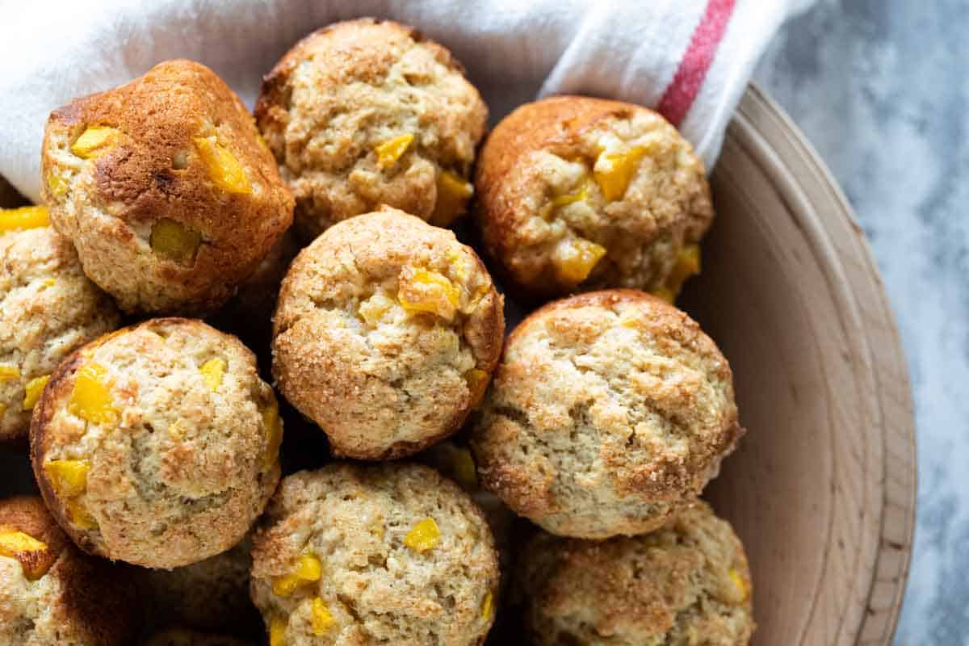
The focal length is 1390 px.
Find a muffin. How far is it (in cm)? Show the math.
Pixel: (605, 416)
Endpoints: (484, 485), (717, 350)
Apparent span = sqrt((717 - 484)**2 + (485 - 350)**2) = 269 px
Actual span ~ 7.1 cm
Distance from the camera = focal length * actual span / apparent span = 1390 * 7.1 / 269 = 36.7 cm
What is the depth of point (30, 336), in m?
0.358
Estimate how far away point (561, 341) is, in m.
0.370
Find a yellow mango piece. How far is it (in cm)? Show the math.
Pixel: (271, 433)
Endpoints: (268, 467), (273, 399)
Apparent span = sqrt((273 - 268)**2 + (467 - 399)**2) = 68 px
Actual span ~ 1.8 cm
Distance from the camera = focal length * actual span / apparent span = 1390 * 1.8 / 68 = 36.8 cm
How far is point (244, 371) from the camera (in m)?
0.349
